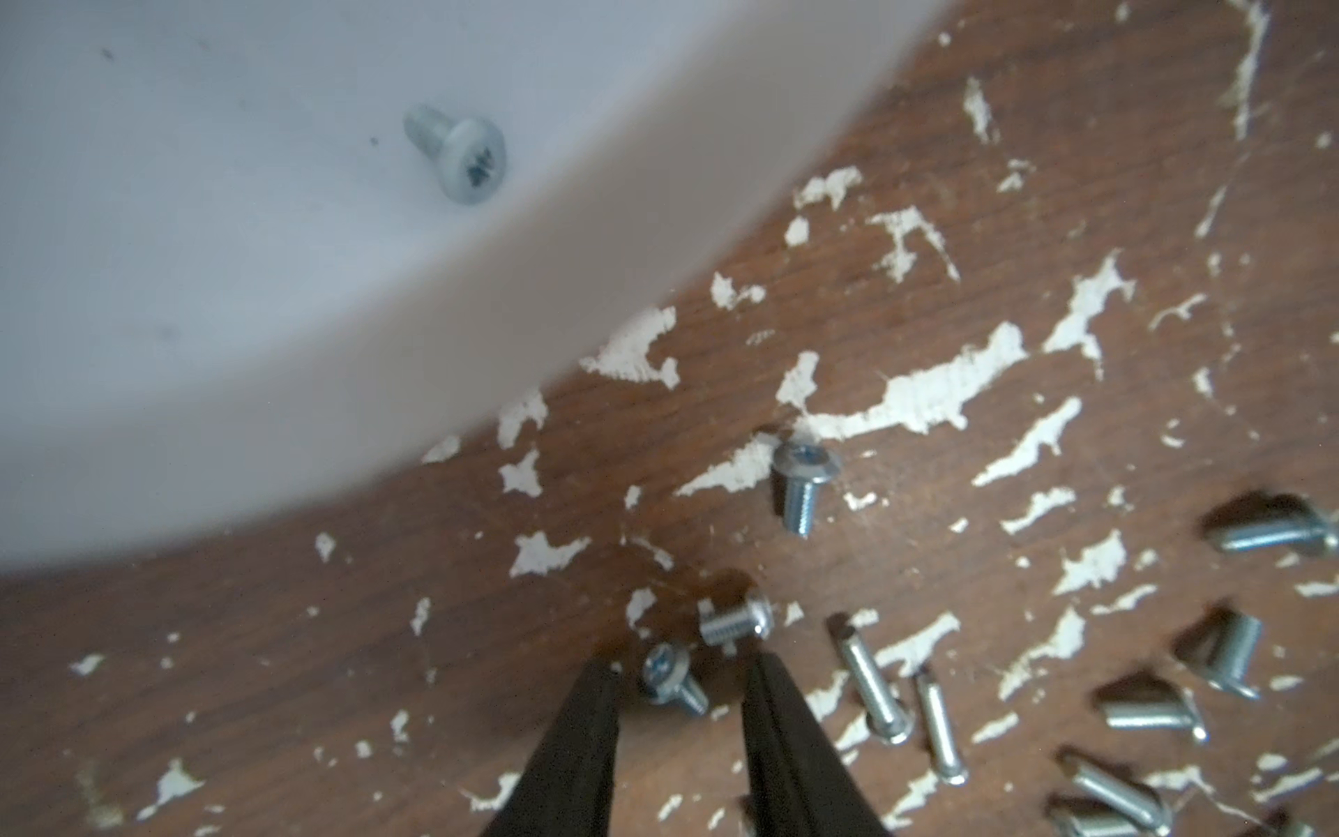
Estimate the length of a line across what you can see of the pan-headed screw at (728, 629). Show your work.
Physical size ≈ 1.4 cm
Opposite edges: (705, 643), (771, 606)
Apparent size = √((771 − 705)² + (643 − 606)²) = 76 px
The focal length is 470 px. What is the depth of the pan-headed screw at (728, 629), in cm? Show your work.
Depth = focal length × physical size / apparent size = 470 × 1.4 / 76 = 8.7 cm
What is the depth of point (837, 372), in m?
0.085
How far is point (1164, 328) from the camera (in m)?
0.087
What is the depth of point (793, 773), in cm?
6.5
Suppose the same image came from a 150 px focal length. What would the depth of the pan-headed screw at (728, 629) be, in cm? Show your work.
Depth = focal length × physical size / apparent size = 150 × 1.4 / 76 = 2.8 cm
